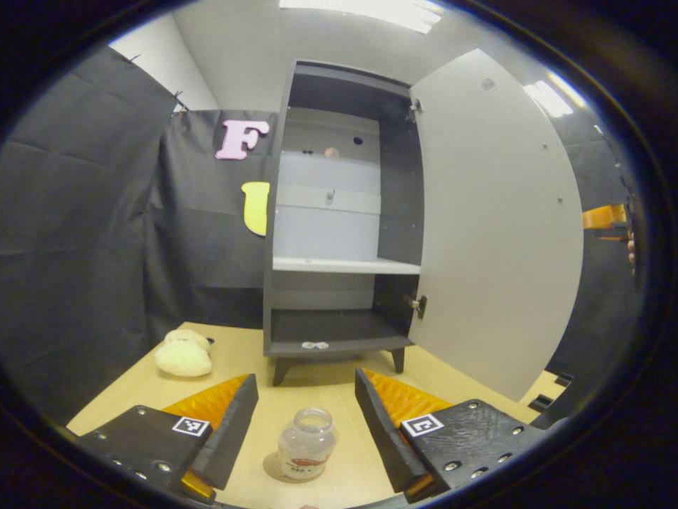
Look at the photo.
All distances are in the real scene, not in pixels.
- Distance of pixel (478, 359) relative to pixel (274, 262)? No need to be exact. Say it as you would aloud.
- forty-five centimetres
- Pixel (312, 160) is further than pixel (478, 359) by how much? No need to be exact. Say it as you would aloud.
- forty centimetres
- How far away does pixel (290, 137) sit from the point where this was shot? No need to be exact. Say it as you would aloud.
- sixty-eight centimetres
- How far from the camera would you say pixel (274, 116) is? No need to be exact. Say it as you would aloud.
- one hundred nineteen centimetres
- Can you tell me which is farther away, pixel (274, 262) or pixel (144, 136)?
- pixel (144, 136)
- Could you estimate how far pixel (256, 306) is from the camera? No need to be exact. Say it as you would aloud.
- ninety-nine centimetres
